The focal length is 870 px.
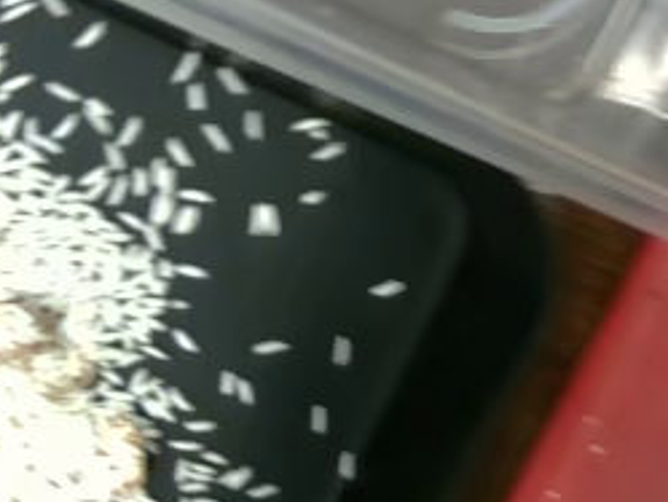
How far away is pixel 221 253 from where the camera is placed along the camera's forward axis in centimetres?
20.5

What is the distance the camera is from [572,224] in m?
0.210

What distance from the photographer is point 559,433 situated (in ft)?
0.737

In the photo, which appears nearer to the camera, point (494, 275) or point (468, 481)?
point (494, 275)

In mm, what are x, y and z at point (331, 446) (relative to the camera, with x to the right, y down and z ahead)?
(0, 49, 221)

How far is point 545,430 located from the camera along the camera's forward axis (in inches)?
8.83

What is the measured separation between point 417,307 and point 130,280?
6.5 cm

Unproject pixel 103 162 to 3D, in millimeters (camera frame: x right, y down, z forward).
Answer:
(-48, -19, 198)

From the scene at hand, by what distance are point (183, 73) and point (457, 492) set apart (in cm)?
11.7

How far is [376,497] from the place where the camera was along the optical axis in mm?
219

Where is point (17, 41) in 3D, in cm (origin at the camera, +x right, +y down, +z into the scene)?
(-6.2, -4.2, 19.1)

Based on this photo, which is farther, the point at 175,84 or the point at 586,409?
the point at 586,409

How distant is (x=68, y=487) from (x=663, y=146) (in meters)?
0.161

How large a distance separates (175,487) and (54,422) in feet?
0.106

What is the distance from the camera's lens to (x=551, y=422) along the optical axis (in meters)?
0.224

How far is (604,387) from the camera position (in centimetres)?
22.2

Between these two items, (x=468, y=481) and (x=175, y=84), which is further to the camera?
(x=468, y=481)

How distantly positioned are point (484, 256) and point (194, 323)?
69 mm

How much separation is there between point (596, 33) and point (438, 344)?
82mm

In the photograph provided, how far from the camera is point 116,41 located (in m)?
0.192

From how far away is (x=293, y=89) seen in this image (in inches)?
7.74
